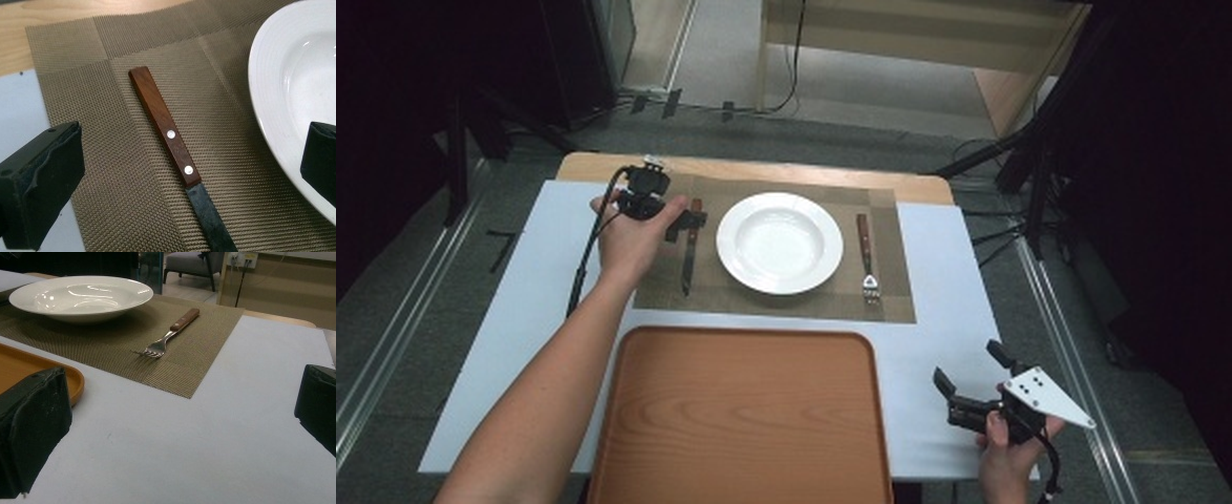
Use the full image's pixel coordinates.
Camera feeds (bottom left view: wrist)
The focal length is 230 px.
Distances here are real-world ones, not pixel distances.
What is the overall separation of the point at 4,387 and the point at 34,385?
17.8 centimetres

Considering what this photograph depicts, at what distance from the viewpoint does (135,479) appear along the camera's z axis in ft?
0.477

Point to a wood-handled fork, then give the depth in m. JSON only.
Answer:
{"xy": [167, 335], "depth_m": 0.310}

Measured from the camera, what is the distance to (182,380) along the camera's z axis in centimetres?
23.6

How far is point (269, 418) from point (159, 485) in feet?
0.366

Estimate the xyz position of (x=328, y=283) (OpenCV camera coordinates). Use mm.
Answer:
(898, -533, 1274)

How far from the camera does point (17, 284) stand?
50.5cm

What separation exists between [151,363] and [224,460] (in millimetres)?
138

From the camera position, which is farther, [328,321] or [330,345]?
[330,345]

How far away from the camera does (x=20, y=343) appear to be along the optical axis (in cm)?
28.5

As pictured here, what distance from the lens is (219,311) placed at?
424 millimetres

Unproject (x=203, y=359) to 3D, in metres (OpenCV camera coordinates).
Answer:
(0.042, -0.022, 0.273)

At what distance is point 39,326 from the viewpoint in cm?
33.2

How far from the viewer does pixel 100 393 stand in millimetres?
215

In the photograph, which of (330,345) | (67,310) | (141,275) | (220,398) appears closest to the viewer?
(220,398)

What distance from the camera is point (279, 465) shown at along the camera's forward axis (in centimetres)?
15.8

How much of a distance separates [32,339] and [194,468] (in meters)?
0.265
